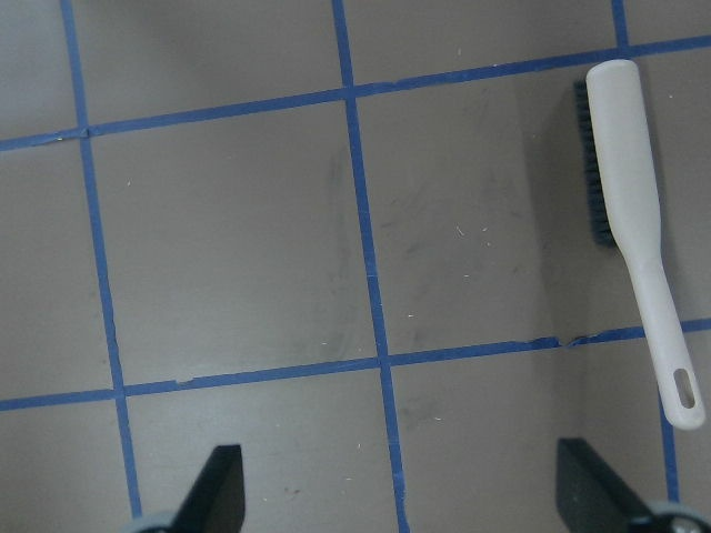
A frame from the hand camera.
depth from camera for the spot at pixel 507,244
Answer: Around 44.8 cm.
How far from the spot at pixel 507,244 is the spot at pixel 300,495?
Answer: I get 29.2 cm.
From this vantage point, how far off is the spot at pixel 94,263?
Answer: Depth: 46.8 cm.
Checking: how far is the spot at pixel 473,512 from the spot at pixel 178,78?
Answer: About 46.8 cm.
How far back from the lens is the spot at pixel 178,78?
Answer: I'd estimate 45.6 cm.
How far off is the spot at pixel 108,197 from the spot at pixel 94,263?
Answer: I'd say 6.2 cm.
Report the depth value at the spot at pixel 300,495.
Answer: I'd estimate 46.9 cm.
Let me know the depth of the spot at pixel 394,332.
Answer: Close to 45.7 cm.
